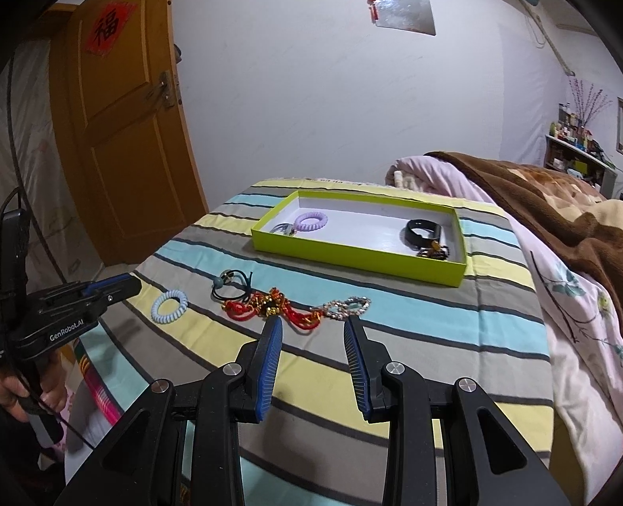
In camera coordinates, point (x=135, y=142) has a depth of 34 in.
The camera depth at point (x=514, y=341) is 7 in.
From the lens, point (x=431, y=86) is about 42 in away.
Depth-wise, of point (x=236, y=393) and point (x=134, y=385), the nearer is point (x=236, y=393).
